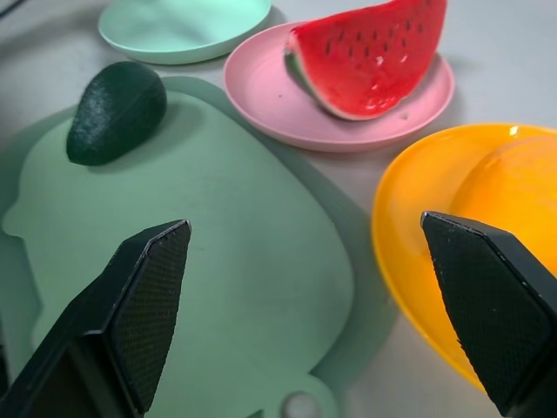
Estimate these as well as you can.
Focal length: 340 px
Between pixel [390, 401] and pixel [502, 383], the lens is nearest to pixel [502, 383].
The distance between the lens and pixel [302, 377] is 6.6 inches.
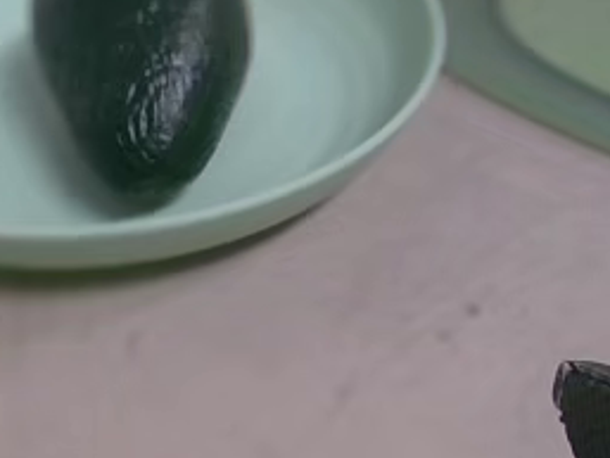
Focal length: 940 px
Between pixel [506, 98] and pixel [224, 46], the lens is nearest to pixel [224, 46].
The distance between the lens and pixel [307, 115] is 9.8 inches.
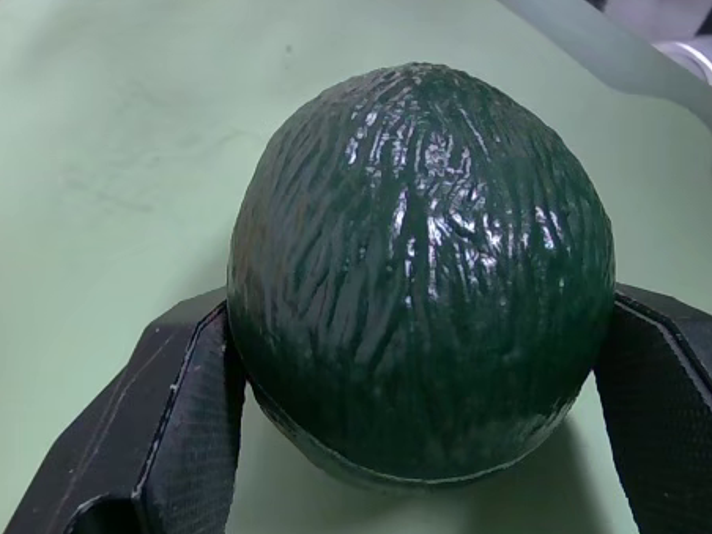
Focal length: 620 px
Between pixel [471, 257] and pixel [667, 186], the lens is nearest to pixel [471, 257].
The distance between the lens and pixel [659, 348] is 3.1 inches.
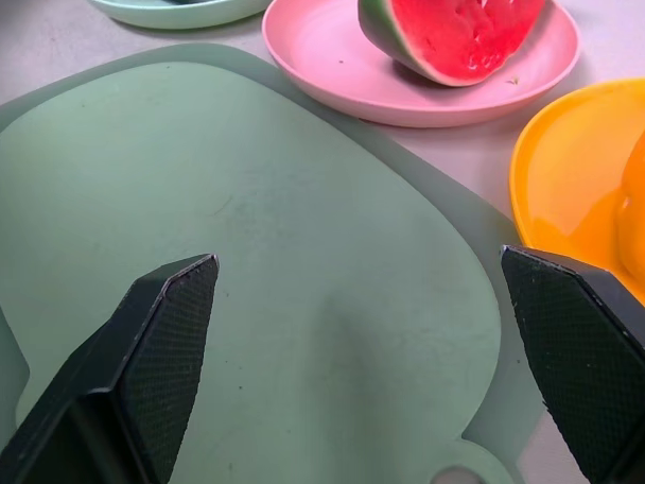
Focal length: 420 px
Between pixel [604, 439] and pixel [290, 318], the lens is nearest to pixel [604, 439].
The distance between the lens and pixel [492, 382] is 5.8 inches.
